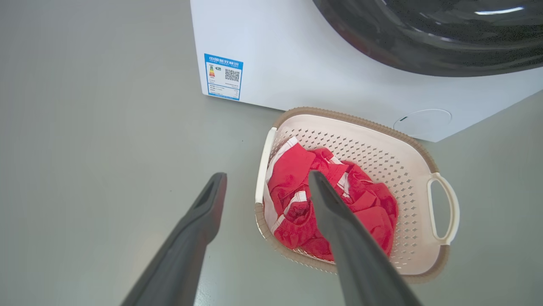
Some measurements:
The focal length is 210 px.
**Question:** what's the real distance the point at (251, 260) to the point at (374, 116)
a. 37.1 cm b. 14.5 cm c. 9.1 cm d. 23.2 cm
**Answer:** a.

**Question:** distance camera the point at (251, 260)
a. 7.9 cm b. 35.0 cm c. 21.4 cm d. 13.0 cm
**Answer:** b.

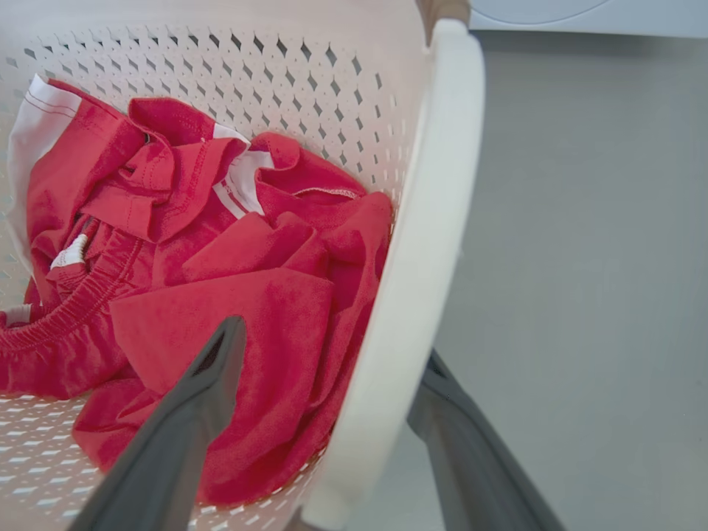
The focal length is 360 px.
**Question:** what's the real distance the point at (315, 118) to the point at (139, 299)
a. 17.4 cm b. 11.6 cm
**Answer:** b.

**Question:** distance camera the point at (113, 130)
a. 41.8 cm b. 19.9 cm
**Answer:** b.

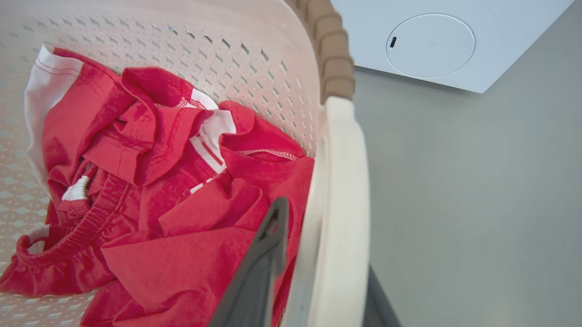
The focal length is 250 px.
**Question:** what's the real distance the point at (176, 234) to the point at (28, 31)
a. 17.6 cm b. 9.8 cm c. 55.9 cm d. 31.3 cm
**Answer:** a.

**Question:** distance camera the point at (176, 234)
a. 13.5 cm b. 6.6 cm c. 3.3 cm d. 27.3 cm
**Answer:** a.

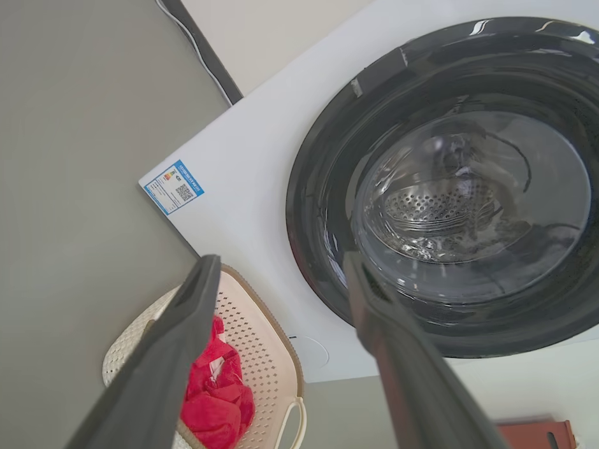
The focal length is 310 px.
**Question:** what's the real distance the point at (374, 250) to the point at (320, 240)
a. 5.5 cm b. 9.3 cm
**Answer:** b.

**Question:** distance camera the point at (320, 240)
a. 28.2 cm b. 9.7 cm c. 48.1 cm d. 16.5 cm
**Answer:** c.

